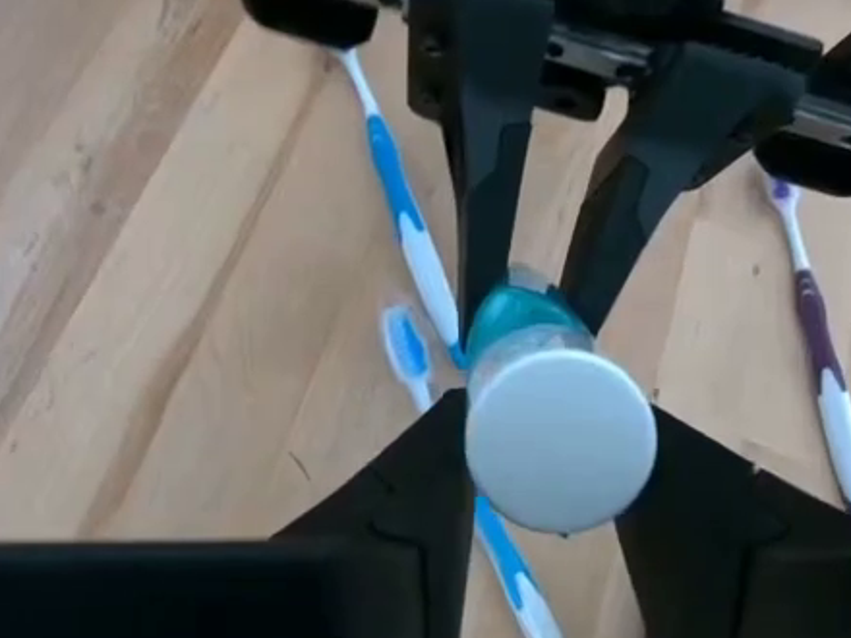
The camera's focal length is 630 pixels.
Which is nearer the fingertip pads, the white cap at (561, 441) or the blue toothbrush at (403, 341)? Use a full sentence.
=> From the fingertips, the nearer of the white cap at (561, 441) and the blue toothbrush at (403, 341) is the white cap.
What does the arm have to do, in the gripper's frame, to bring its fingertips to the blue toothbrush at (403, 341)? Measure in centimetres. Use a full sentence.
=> In the end effector's own frame, reaching the blue toothbrush at (403, 341) takes a move of 4.1 centimetres left, 4.7 centimetres down and 13.8 centimetres forward.
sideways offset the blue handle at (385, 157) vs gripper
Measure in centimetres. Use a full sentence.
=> The left-right offset of the blue handle at (385, 157) with respect to the end effector is 5.1 centimetres left.
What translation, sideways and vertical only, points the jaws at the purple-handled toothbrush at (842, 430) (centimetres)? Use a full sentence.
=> Depth aside, aligning with the purple-handled toothbrush at (842, 430) needs a move of 15.6 centimetres right and 9.7 centimetres down.
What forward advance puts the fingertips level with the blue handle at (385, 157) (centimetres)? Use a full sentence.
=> Only counting the approach direction, the blue handle at (385, 157) is forward of the fingertip plane by 18.5 centimetres.
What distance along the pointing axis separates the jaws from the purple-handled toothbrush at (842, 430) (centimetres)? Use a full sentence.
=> Along the tool axis, the purple-handled toothbrush at (842, 430) sits beyond the tool tip by 15.1 centimetres.
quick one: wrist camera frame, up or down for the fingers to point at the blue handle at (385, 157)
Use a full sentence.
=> In my own camera frame, to point at the blue handle at (385, 157) I have to go up.
